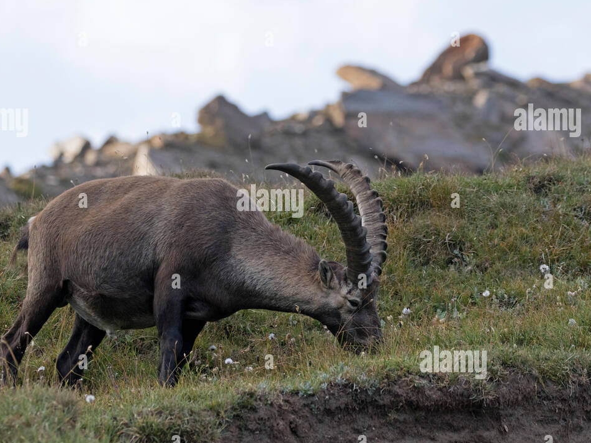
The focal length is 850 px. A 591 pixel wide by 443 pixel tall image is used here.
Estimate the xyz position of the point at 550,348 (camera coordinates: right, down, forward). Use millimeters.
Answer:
(2320, 1157, 7823)

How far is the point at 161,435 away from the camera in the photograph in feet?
18.7

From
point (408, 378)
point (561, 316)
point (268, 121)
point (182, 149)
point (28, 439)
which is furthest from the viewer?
point (268, 121)

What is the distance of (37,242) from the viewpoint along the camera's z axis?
8.26 m

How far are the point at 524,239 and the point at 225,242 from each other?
5.19 meters

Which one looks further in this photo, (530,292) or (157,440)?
(530,292)

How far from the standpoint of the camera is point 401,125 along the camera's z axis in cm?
5891

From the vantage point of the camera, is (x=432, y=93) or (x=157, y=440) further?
(x=432, y=93)

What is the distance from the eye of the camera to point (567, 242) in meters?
11.1

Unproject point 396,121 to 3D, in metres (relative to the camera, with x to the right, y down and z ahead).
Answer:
(6.87, -6.84, 58.43)

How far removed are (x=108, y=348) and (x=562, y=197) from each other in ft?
22.1

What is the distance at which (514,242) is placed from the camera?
11.2 meters

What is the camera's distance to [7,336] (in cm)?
817

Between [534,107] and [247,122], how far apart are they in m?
19.3

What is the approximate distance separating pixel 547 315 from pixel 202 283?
369 centimetres

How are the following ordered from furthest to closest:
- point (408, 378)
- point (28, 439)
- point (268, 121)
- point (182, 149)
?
point (268, 121) > point (182, 149) > point (408, 378) > point (28, 439)

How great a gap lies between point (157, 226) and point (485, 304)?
4266mm

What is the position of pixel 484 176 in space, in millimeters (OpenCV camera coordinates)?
(2799, -666, 12722)

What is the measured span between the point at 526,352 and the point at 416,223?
159 inches

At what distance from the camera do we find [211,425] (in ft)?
19.3

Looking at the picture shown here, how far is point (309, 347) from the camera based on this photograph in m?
8.53

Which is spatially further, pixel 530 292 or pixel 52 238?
pixel 530 292

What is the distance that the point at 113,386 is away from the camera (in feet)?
24.1
